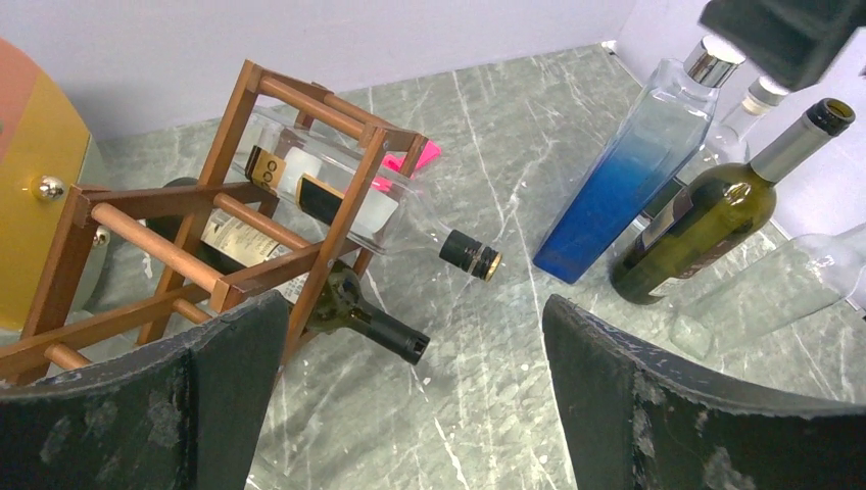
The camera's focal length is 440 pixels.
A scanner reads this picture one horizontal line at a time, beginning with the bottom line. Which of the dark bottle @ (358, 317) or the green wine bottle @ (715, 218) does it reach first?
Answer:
the dark bottle
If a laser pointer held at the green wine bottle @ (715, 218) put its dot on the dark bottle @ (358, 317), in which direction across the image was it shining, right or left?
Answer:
left
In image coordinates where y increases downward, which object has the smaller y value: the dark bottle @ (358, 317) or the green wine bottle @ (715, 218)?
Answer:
the green wine bottle
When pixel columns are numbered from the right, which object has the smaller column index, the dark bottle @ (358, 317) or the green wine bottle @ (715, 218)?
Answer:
the green wine bottle
